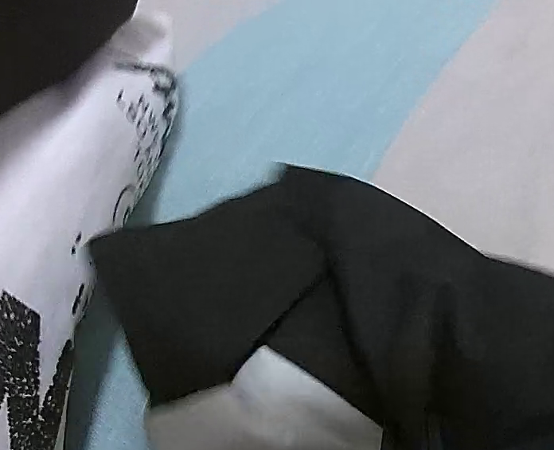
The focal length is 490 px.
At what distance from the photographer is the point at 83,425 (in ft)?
0.513

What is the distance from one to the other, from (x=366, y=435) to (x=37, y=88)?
15.7 cm

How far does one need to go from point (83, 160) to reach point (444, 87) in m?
0.204

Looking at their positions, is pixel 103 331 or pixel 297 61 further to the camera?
pixel 297 61

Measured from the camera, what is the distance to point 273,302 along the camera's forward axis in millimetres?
138

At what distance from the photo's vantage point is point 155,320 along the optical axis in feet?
0.440

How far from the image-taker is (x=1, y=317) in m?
0.117

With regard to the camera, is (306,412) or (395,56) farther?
(395,56)

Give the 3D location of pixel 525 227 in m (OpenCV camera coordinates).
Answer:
(0.109, -0.001, 0.196)

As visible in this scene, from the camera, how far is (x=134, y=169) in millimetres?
188

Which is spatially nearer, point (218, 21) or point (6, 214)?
point (6, 214)

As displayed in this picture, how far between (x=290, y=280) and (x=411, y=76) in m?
0.187

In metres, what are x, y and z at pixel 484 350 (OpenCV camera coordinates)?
(0.057, 0.034, 0.122)

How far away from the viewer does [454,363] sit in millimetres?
121

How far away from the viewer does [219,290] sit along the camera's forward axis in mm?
140

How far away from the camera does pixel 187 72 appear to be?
12.16 inches

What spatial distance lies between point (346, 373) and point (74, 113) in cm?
13.2

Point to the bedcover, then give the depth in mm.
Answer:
[493,67], 281 mm
